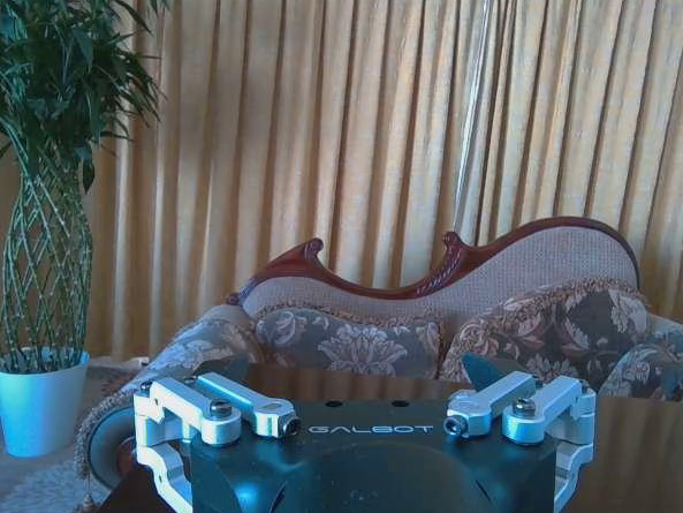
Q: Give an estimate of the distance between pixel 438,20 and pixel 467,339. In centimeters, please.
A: Approx. 161.4 cm.
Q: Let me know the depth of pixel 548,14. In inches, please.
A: Approx. 91.0 in.
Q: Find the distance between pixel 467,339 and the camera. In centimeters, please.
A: Approx. 163.9 cm.
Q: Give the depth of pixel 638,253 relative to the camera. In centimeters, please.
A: Approx. 244.6 cm.
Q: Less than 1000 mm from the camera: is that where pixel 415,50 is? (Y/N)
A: N.
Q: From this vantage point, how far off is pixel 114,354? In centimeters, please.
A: Approx. 247.7 cm.
